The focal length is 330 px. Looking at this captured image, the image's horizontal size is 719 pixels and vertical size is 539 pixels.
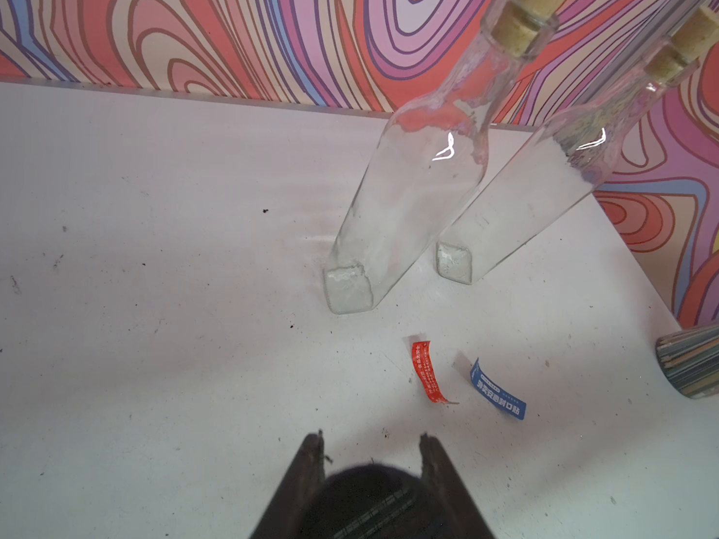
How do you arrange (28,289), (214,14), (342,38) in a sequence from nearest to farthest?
(28,289)
(214,14)
(342,38)

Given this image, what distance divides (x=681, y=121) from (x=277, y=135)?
0.676 m

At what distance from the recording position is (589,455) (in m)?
0.348

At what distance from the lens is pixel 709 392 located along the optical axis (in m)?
0.422

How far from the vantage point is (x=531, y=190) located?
285 mm

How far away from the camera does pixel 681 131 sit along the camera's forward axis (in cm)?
54.8

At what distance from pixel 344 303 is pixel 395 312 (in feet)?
0.187

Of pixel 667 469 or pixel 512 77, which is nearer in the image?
pixel 512 77

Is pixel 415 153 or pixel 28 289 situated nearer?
pixel 415 153

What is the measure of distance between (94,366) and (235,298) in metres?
0.109

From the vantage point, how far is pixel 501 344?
1.242 feet

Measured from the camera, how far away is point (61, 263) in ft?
0.894

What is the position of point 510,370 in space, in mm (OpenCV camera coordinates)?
(171, 107, 365)

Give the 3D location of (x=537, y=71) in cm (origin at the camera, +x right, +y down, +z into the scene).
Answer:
(31.8, -33.1, 57.5)

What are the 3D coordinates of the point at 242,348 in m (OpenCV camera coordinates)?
(-0.101, 0.064, 0.287)

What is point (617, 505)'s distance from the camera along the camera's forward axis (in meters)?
0.332

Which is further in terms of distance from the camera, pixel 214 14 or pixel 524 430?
pixel 214 14

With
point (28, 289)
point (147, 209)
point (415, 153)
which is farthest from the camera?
point (147, 209)

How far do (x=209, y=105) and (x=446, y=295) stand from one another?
0.357 m

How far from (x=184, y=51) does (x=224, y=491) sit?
426 mm

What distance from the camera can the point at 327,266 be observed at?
350 mm

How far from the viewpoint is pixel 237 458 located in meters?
0.250

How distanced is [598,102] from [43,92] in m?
0.505
